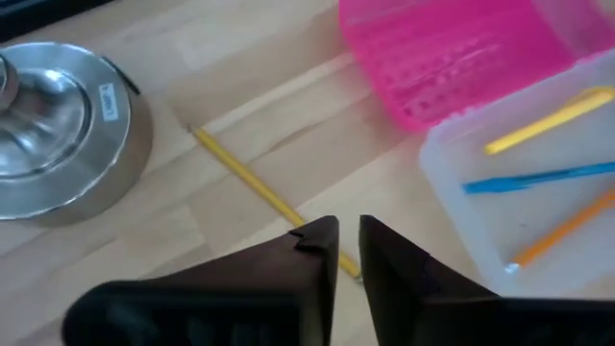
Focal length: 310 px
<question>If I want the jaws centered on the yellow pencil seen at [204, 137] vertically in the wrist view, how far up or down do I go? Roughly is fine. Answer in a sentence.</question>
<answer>Nudge it 2mm up.</answer>
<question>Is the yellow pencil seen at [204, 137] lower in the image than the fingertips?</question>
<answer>No.</answer>
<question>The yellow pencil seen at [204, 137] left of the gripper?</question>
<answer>Yes</answer>
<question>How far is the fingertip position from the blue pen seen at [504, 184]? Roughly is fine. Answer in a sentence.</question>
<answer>That's about 198mm.</answer>
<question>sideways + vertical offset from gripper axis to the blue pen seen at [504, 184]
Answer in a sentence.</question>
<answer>It's 144mm right and 34mm down.</answer>
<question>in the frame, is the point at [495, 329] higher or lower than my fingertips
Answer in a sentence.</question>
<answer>In the frame, the point at [495, 329] appears lower than the fingertips.</answer>
